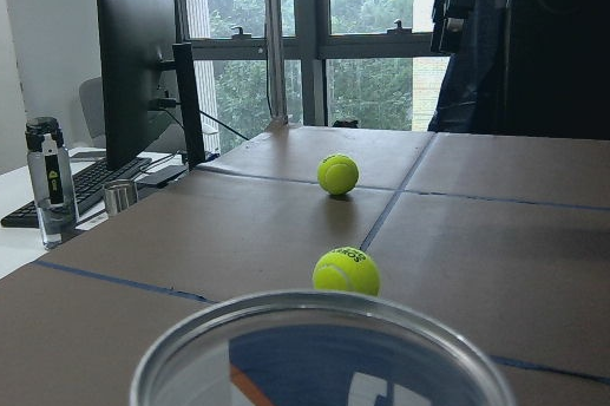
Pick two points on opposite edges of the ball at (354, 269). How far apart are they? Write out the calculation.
Actual size ≈ 6.3 cm
Endpoints: (315, 265), (378, 273)
Apparent size = √((378 − 315)² + (273 − 265)²) = 64 px
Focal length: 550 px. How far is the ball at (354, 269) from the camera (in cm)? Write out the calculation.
Depth = focal length × actual size / apparent size = 550 × 6.3 / 64 = 54.1 cm
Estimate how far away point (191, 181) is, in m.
1.017
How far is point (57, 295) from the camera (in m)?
0.634
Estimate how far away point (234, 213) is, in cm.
85.5
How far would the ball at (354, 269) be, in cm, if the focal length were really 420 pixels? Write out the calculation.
Depth = focal length × actual size / apparent size = 420 × 6.3 / 64 = 41.3 cm
